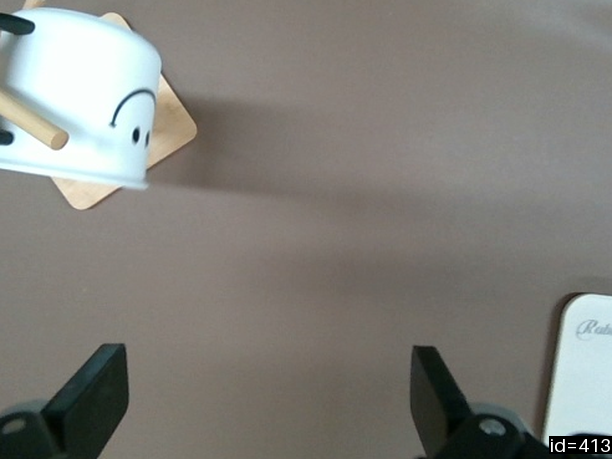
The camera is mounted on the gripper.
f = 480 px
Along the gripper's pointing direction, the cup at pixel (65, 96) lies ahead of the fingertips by 92 millimeters.
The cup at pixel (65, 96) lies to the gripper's left.
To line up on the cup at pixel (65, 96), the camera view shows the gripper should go up.
